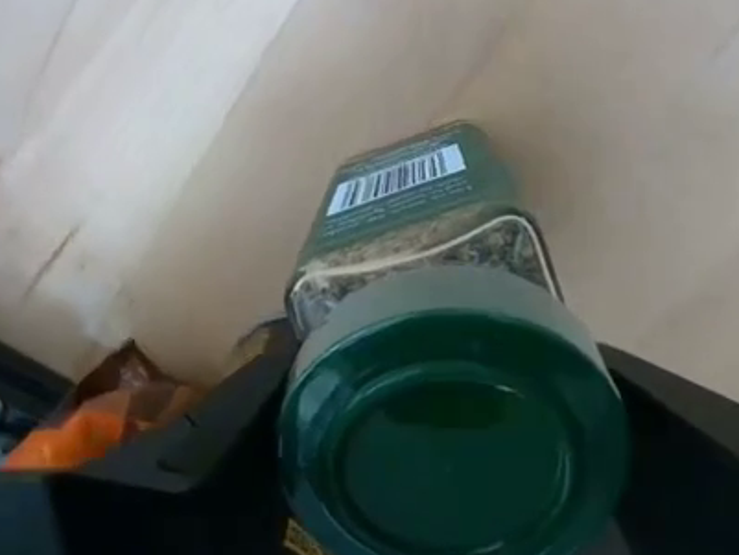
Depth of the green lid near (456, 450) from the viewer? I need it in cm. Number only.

7.5

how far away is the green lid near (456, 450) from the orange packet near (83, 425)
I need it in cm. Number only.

12.3

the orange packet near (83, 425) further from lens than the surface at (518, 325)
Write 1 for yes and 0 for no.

1

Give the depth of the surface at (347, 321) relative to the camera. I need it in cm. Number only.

7.9

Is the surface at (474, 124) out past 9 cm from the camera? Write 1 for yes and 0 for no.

1

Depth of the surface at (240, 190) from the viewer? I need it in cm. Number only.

17.5

